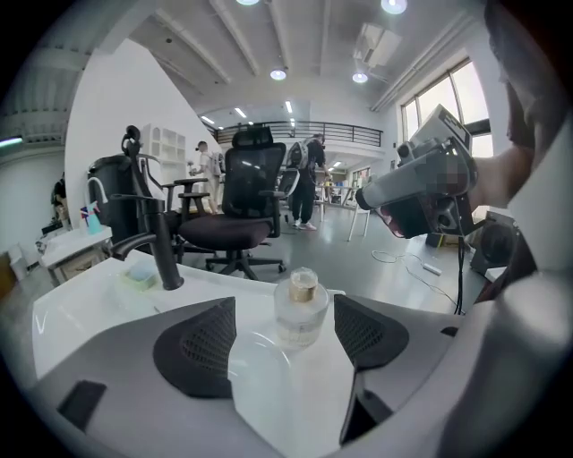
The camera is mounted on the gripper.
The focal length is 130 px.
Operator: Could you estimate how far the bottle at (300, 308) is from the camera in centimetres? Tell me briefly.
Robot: Roughly 13.4 centimeters.
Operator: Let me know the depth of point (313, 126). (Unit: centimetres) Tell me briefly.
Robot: 467.5 centimeters.
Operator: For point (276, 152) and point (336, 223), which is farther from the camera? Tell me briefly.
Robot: Point (336, 223), it's more distant.
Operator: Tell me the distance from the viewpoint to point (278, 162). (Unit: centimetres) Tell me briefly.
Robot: Point (278, 162) sits about 92.1 centimeters away.
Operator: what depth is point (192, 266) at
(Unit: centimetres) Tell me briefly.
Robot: It's roughly 107.8 centimeters from the lens.
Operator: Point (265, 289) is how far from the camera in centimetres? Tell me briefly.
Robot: 25.1 centimeters or so.
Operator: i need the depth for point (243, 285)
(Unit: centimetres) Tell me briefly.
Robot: Somewhere near 25.5 centimeters.
